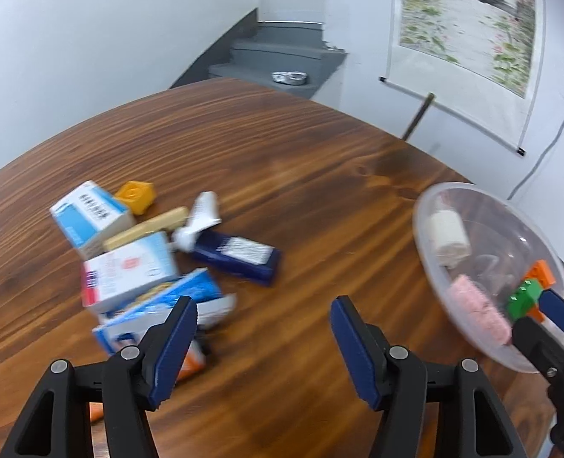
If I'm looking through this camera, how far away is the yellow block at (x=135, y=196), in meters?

0.235 meters from the camera.

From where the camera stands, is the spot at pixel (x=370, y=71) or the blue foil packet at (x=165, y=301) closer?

The blue foil packet at (x=165, y=301) is in front.

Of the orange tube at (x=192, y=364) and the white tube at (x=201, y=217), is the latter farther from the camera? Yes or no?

Yes.

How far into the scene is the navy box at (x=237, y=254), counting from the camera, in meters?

Its depth is about 0.186 meters.

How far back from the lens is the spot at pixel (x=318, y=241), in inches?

Roughly 9.0 inches.

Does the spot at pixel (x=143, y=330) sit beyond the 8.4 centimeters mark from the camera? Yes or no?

Yes.

